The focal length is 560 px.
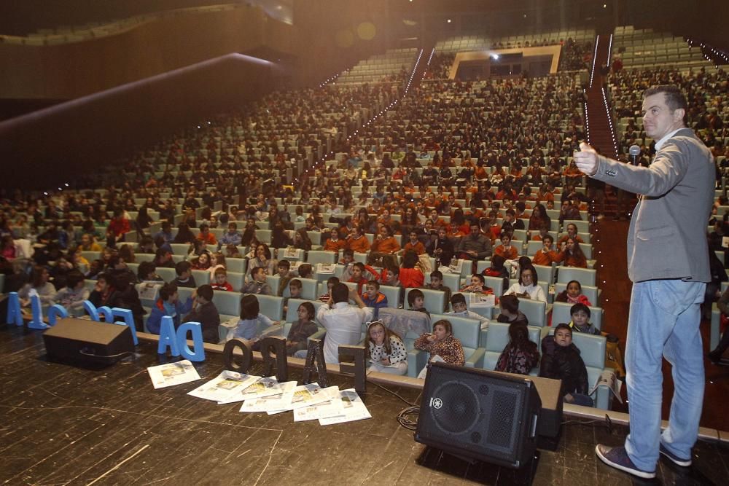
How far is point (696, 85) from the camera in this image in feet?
42.2

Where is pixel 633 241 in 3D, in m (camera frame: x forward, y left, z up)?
(2.18, -1.04, 0.01)

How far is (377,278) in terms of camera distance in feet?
19.0

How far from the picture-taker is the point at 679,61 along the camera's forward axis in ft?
54.7

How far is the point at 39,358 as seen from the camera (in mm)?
3701

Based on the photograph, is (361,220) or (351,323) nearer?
(351,323)

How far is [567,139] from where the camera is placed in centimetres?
1109

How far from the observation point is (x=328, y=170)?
11469mm

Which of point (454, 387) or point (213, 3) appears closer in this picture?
point (454, 387)

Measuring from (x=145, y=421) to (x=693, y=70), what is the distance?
55.4 feet

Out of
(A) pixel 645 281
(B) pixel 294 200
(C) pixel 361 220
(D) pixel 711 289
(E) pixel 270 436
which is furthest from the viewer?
(B) pixel 294 200

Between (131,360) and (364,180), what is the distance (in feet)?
22.8

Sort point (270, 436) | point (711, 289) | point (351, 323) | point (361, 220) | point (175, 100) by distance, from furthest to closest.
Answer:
1. point (175, 100)
2. point (361, 220)
3. point (711, 289)
4. point (351, 323)
5. point (270, 436)

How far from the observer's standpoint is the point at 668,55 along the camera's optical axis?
1738cm

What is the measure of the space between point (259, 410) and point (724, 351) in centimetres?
399

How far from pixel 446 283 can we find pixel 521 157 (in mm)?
5790

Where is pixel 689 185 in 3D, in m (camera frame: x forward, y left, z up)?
(2.02, -1.17, 0.21)

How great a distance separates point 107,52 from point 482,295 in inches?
444

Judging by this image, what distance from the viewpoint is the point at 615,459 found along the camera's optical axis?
2332 mm

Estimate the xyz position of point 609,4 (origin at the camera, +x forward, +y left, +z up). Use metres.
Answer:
(23.66, -10.30, 10.04)

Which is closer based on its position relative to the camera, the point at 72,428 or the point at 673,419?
the point at 673,419

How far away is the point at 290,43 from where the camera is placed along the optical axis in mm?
18859

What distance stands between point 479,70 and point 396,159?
13.5m
